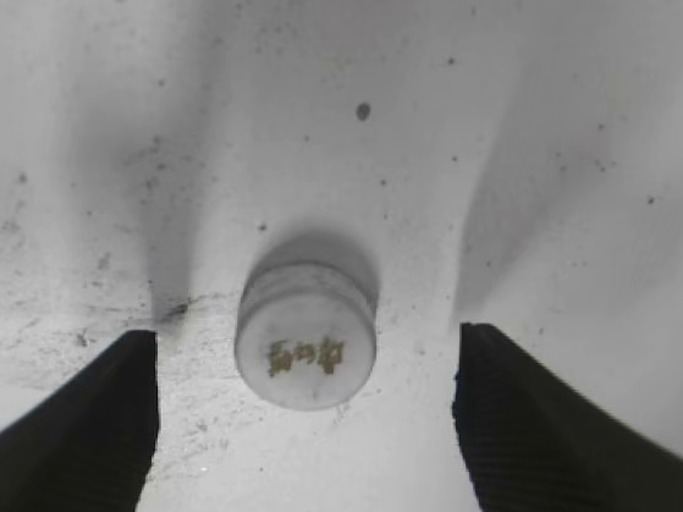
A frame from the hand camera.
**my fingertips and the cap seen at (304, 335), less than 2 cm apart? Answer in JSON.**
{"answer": true}

